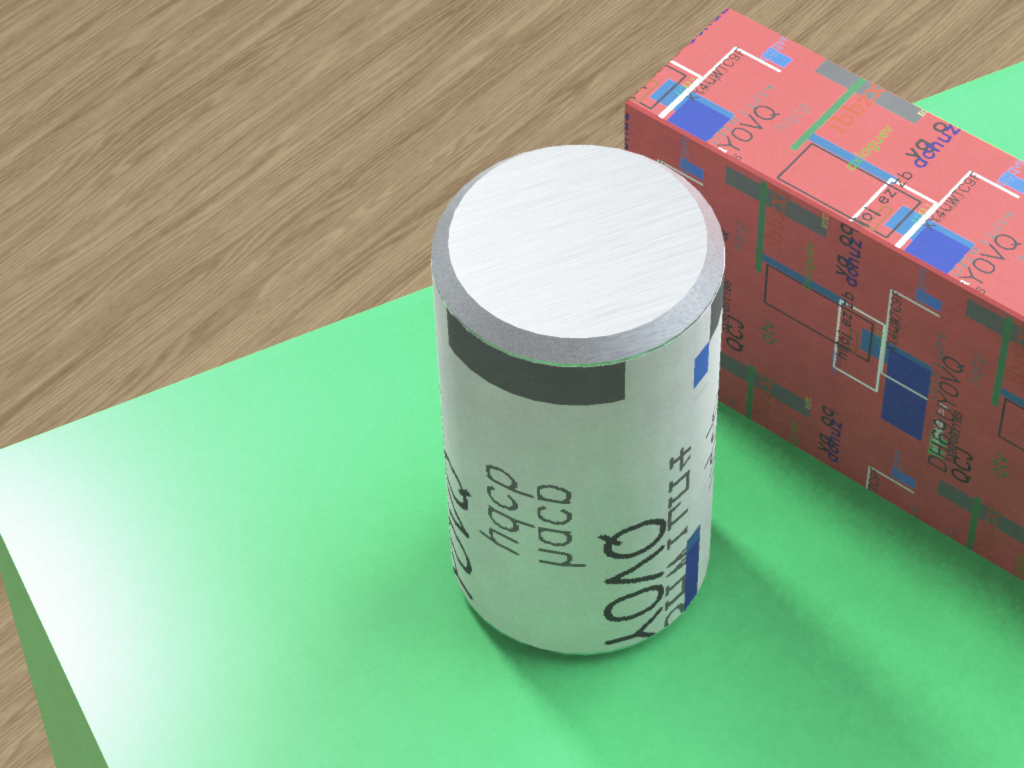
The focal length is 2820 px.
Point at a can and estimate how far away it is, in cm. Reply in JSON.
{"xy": [579, 393], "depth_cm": 62.2}
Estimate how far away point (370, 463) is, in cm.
74.7
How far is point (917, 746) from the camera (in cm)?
68.8
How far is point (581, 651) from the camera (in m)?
0.70
